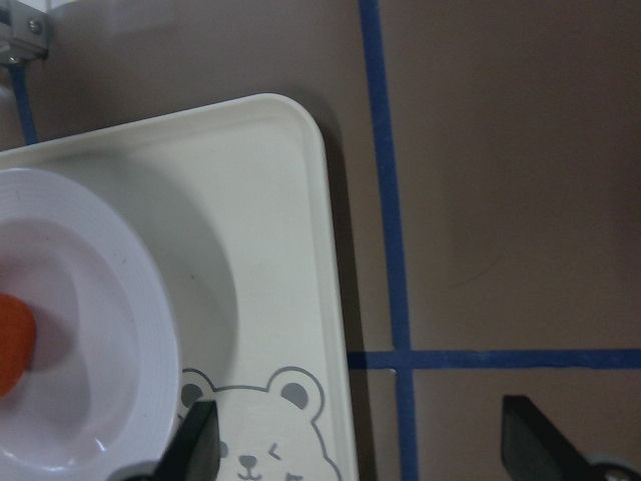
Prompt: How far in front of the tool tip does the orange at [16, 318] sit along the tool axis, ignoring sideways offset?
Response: Still 148 millimetres.

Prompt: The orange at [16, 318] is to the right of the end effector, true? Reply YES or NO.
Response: NO

